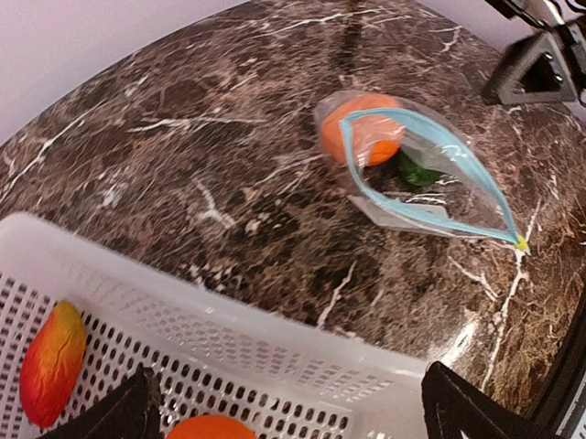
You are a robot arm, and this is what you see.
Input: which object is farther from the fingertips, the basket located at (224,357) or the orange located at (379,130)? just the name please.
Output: The orange.
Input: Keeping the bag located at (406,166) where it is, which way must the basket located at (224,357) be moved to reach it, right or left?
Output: Right.
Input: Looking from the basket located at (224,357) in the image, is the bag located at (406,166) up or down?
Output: Up.
